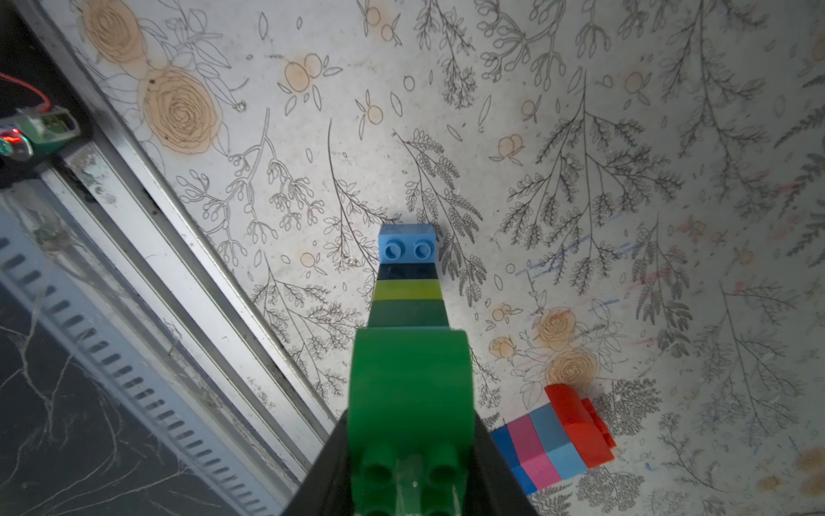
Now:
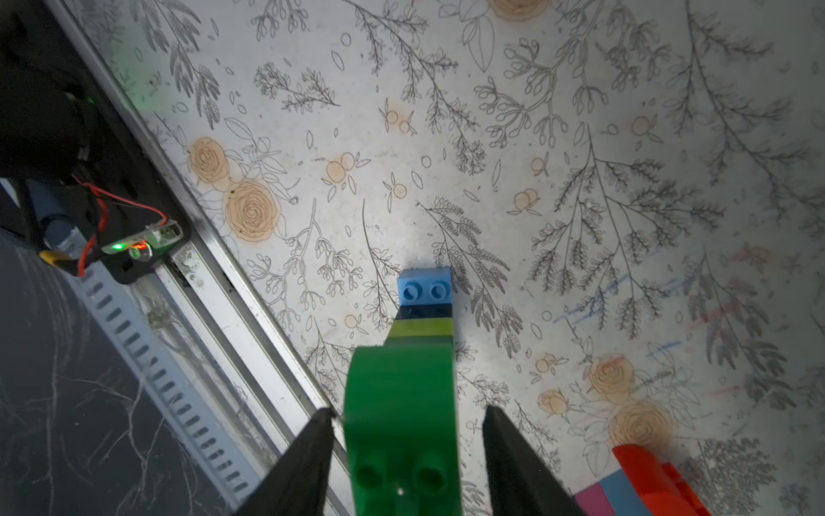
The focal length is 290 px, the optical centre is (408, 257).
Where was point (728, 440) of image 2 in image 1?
[634, 380]
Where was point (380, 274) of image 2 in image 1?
[344, 211]
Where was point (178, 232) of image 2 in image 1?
[72, 126]
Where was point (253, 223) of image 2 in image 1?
[184, 129]
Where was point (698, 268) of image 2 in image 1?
[649, 235]
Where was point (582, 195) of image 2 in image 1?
[565, 149]
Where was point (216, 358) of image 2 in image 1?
[138, 291]
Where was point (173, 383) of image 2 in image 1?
[81, 317]
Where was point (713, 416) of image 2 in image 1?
[628, 362]
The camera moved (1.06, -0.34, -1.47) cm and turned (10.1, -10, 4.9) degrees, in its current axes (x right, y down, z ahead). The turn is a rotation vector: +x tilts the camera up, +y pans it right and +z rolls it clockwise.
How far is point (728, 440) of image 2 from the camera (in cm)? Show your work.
In image 1: (634, 380)
Lens distortion: small, but non-square pixels can throw off triangulation
Estimated depth ≈ 18.3 cm
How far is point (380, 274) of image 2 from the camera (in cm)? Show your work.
In image 1: (344, 211)
Lens distortion: small
Corrected for the turn = (344, 211) rotated by (-10.1, 10, -4.9) degrees = (395, 266)
Parallax in x = 395 - 380 = 15 px
Pixels from centre = 395 - 408 = -13 px
Depth = (focal length · move right - pixels from centre · move ahead) / parallax = (290 · 1.06 - (-13) · (-1.47)) / 15 = (307.4 - 19.11) / 15 = 288.29 / 15 = 19.2 cm
